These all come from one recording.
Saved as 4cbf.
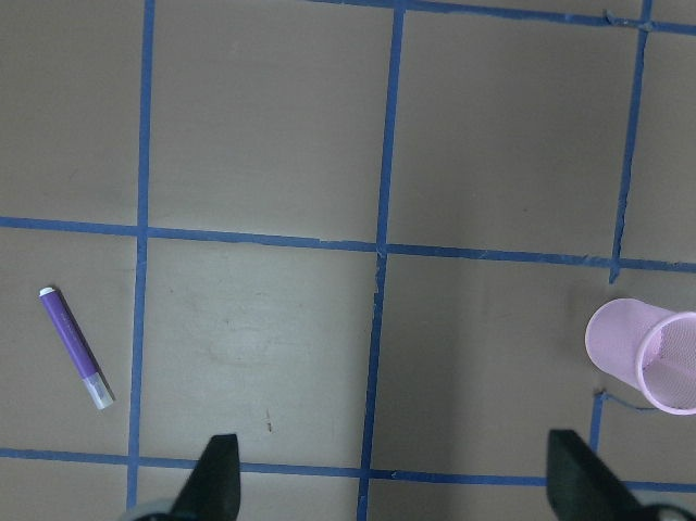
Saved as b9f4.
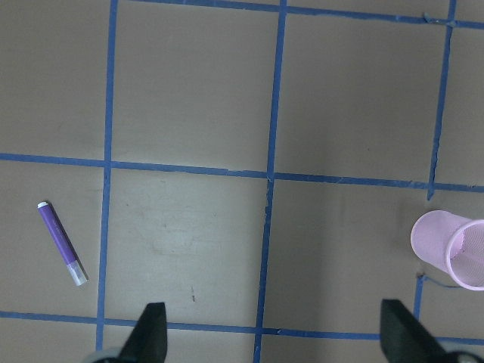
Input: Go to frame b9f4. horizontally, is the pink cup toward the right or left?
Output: right
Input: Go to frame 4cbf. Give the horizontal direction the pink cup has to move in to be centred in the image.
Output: left
